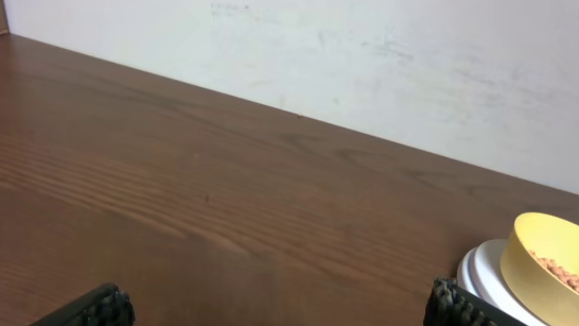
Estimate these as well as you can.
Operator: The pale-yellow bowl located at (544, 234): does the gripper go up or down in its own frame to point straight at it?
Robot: down
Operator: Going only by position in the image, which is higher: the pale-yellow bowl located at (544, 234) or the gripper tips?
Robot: the pale-yellow bowl located at (544, 234)
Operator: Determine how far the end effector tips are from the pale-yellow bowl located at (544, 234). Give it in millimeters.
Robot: 355
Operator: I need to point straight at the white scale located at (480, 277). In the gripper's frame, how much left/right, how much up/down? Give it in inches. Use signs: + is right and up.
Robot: (7.2, -5.6)
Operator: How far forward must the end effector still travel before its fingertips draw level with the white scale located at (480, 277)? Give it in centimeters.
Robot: 17.3
